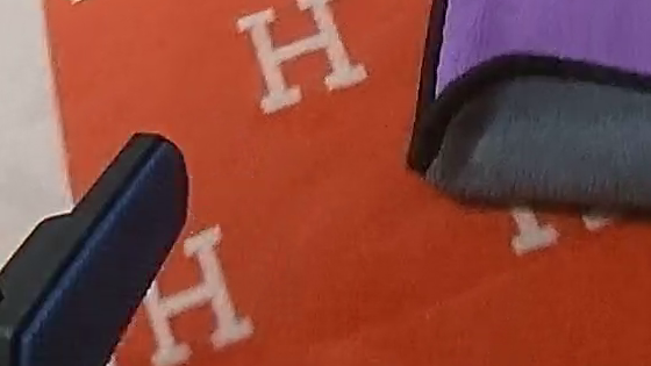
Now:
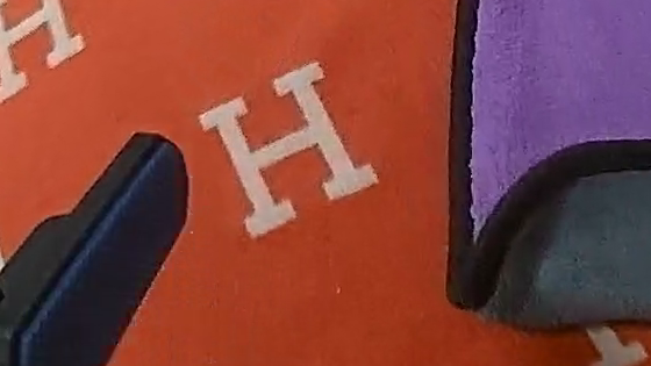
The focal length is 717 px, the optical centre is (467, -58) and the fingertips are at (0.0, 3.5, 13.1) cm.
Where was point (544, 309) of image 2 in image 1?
[476, 180]
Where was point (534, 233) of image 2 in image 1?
[471, 117]
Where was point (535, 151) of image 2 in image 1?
[482, 57]
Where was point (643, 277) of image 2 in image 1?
[560, 166]
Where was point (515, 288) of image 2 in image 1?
[453, 159]
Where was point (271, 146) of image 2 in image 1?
[289, 46]
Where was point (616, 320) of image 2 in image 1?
[535, 200]
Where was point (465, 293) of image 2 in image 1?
[415, 159]
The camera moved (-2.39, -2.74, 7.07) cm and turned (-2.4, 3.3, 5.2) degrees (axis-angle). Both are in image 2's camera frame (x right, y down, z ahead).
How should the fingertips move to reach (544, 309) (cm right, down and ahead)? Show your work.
Match in image 1: (476, 180)
Lens distortion: too large to triangulate
Depth: about 17.8 cm
Right of the camera: about 2.1 cm
Down from the camera: about 10.1 cm
Offset = (right, down, depth) - fingertips = (2.1, 10.1, 17.8) - (0.0, 3.5, 13.1) = (2.1, 6.6, 4.7) cm
Would closing now pinch that exact spot? no
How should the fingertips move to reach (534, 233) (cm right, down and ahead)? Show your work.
Match in image 1: (471, 117)
Lens distortion: too large to triangulate
Depth: about 18.1 cm
Right of the camera: about 1.8 cm
Down from the camera: about 7.8 cm
Offset = (right, down, depth) - fingertips = (1.8, 7.8, 18.1) - (0.0, 3.5, 13.1) = (1.8, 4.3, 5.0) cm
Would closing now pinch that exact spot? no
